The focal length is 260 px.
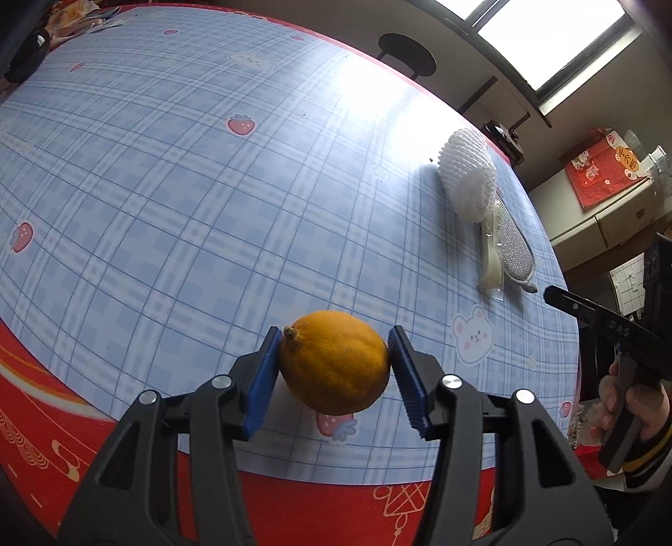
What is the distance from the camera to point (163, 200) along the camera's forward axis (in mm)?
137

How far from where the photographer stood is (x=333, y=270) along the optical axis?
172 millimetres

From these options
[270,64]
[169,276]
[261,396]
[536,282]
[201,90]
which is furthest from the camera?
[536,282]

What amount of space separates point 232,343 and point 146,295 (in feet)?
0.187

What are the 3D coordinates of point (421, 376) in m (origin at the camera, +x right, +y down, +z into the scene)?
(0.028, 0.035, 0.077)

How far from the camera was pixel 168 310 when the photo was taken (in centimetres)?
11.8

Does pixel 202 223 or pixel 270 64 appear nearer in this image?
pixel 202 223

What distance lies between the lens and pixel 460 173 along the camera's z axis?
0.228 metres

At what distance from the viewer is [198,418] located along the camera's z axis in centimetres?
5.4

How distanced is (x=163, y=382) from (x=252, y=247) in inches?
3.79

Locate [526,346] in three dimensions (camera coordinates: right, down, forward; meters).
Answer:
(0.236, 0.096, 0.247)

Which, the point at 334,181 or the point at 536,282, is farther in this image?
the point at 536,282

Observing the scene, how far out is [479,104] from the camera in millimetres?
1060

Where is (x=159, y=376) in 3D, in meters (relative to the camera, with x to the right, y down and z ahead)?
(-0.092, 0.056, 0.103)

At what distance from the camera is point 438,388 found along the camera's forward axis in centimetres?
7.1

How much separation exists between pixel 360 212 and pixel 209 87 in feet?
0.661

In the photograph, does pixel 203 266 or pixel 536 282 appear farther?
pixel 536 282

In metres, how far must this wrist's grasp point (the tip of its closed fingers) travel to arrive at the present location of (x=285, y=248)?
0.066

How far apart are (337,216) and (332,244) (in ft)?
0.082

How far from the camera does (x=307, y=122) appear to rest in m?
0.222

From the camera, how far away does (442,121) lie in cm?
38.8

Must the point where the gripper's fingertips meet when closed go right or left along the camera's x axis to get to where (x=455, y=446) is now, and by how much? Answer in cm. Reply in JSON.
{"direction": "right", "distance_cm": 2.9}

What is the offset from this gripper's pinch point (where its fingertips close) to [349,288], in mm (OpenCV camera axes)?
(9, -22, 42)

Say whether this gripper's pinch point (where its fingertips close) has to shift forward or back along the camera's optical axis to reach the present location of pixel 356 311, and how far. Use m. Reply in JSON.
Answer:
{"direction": "forward", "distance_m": 0.037}

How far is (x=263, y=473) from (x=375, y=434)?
2.90 inches

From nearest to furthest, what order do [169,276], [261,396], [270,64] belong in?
1. [261,396]
2. [169,276]
3. [270,64]

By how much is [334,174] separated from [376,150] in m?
0.076
